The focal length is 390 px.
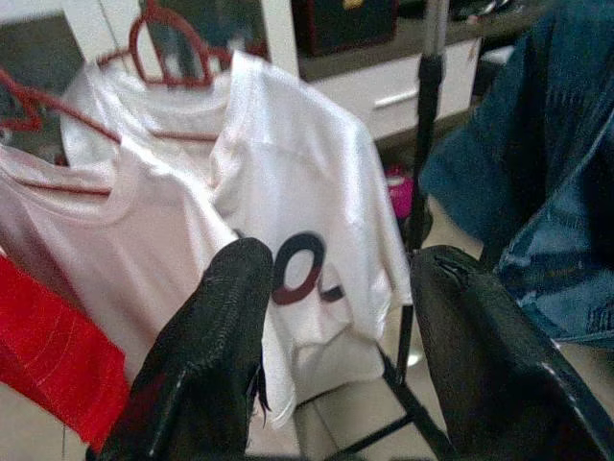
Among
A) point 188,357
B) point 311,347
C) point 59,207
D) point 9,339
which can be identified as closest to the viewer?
point 188,357

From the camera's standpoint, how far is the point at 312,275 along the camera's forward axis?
44.9 centimetres

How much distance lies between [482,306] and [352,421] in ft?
2.90

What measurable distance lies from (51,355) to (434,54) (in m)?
0.47

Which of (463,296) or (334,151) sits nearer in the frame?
(463,296)

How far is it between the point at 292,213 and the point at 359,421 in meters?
0.64

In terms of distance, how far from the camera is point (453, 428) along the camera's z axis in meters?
0.08

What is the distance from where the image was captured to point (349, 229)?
15.86 inches

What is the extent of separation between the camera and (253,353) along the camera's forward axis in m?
0.08

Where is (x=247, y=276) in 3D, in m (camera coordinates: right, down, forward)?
(-0.013, 0.010, 0.081)

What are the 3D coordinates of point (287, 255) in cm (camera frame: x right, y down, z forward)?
(-2.6, 2.9, 43.8)

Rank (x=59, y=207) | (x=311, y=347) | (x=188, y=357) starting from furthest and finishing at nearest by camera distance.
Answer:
(x=311, y=347), (x=59, y=207), (x=188, y=357)

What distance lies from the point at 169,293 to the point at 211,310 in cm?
33.4

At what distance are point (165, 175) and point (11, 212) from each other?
199mm

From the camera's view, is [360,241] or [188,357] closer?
[188,357]

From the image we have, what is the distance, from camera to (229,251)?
3.56 inches

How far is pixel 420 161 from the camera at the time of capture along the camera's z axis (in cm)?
52.6

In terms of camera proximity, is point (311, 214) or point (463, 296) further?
point (311, 214)

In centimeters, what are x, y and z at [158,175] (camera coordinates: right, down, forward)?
(-11.3, -4.1, 29.1)

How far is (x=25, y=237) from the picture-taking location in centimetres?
38.8

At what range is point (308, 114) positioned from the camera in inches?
13.33

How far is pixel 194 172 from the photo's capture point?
1.252 ft
